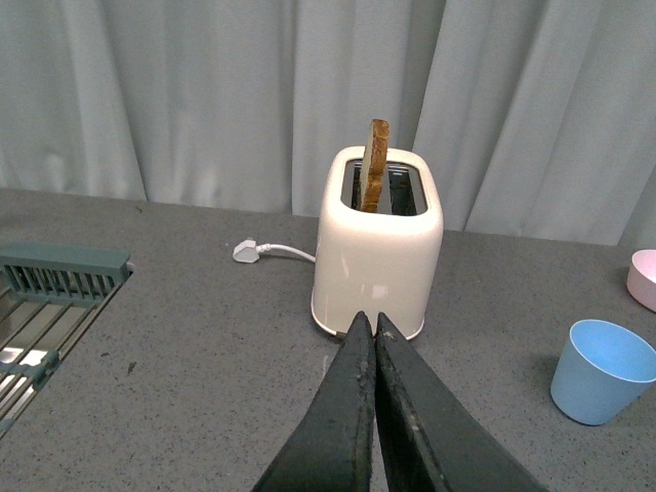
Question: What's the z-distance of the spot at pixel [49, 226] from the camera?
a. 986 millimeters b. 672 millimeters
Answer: b

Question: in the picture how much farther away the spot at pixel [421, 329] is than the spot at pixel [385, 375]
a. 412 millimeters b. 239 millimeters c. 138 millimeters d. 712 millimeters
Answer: a

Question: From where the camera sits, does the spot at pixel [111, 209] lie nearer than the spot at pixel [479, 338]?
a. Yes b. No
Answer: b

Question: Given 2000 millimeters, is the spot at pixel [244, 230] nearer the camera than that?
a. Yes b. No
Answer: a

